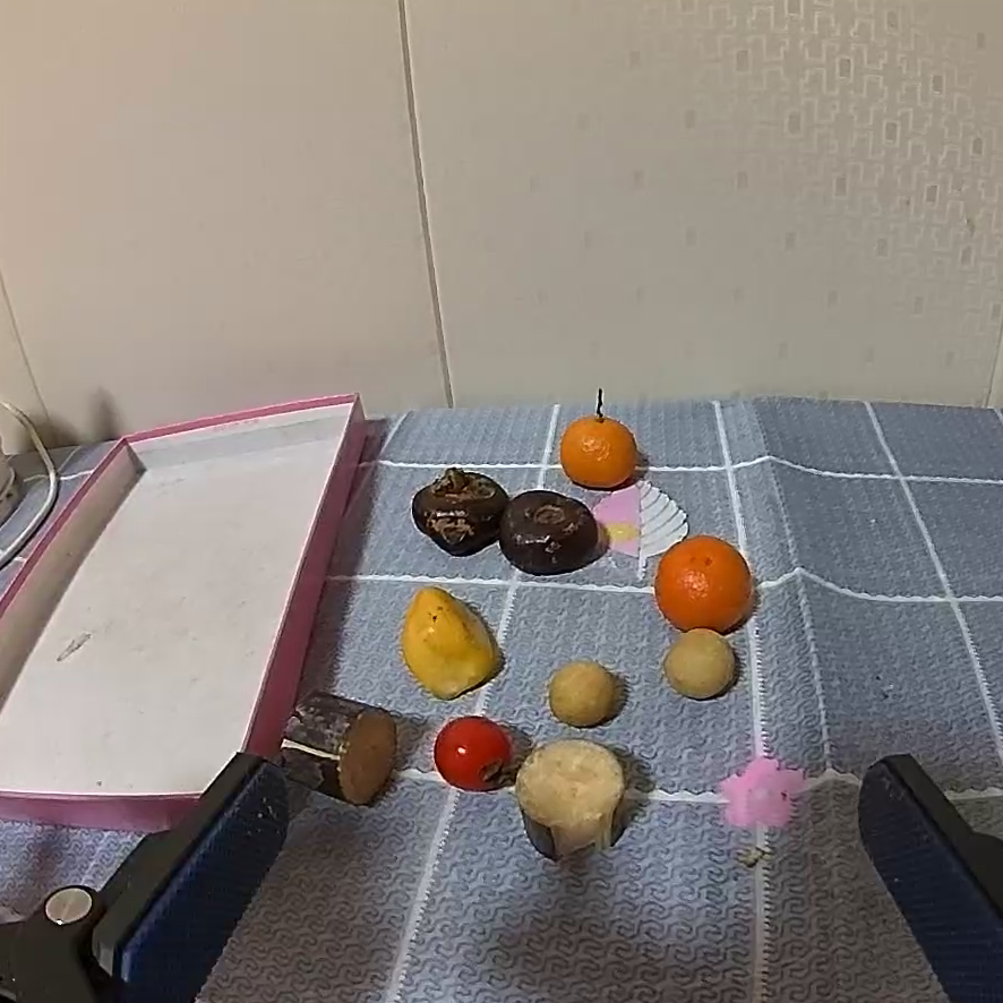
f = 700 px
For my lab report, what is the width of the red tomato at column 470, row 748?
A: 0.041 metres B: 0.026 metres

B

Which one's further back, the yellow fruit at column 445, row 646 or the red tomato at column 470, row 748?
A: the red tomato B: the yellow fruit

B

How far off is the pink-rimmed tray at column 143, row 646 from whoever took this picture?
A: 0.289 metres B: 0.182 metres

A

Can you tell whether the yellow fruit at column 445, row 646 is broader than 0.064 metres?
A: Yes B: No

B

